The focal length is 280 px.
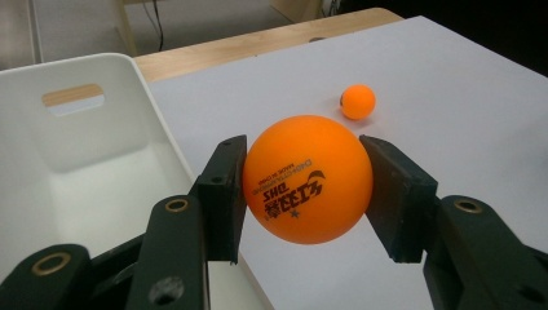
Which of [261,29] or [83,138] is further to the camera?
[261,29]

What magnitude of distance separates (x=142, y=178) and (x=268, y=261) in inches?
5.35

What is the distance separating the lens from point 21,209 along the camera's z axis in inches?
7.14

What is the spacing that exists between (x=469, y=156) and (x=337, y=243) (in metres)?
0.201

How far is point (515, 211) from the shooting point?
269mm

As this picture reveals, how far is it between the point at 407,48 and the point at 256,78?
0.918 ft

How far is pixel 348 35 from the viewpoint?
0.487 metres

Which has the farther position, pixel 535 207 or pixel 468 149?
pixel 468 149

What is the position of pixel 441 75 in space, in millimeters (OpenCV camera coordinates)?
(259, -121, 426)

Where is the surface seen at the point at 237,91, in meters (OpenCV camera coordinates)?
(-0.045, -0.081, 0.359)

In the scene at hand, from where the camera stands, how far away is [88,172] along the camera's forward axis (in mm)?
254

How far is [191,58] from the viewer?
0.436 meters

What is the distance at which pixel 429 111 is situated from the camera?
1.192 feet

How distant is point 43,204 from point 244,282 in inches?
7.48

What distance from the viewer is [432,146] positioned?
31.9cm

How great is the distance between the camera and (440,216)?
71 mm

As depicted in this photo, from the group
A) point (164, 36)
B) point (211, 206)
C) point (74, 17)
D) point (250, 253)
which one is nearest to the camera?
point (211, 206)

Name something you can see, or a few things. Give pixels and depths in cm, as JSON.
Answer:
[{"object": "held ball", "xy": [308, 178], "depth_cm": 8.2}]
